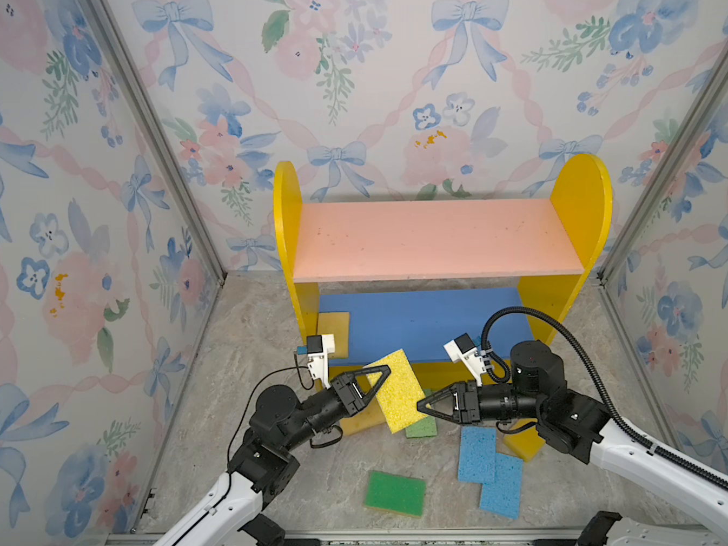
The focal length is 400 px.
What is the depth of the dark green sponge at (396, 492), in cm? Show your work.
Endpoints: (367, 486), (424, 499)
Physical size ≈ 11.9 cm
Apparent size = √((424 - 367)² + (499 - 486)²) = 58 px
Depth = focal length × physical size / apparent size = 400 × 11.9 / 58 = 82.1 cm
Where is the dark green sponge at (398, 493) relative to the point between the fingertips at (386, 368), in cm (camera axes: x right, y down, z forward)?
2.3, 27.1, 13.0
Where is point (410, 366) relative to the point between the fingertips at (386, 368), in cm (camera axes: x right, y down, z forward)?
4.0, -0.4, -0.4
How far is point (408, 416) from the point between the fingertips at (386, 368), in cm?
8.8
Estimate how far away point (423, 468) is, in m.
0.870
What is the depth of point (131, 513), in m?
0.849
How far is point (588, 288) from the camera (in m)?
1.209
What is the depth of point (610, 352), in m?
1.061
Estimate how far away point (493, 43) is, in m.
0.804
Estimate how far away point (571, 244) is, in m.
0.719
